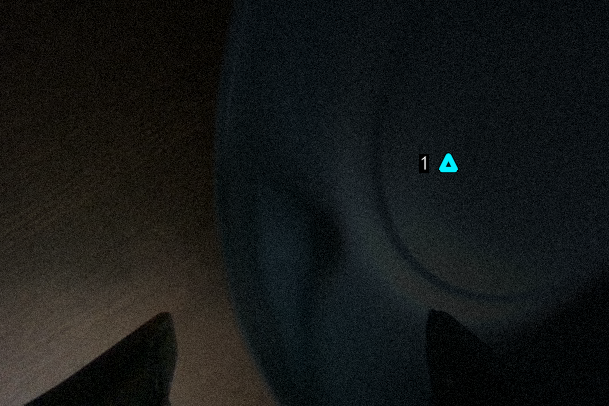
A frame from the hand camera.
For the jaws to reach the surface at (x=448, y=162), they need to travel 47 millimetres to the right, 33 millimetres up and 35 millimetres forward.
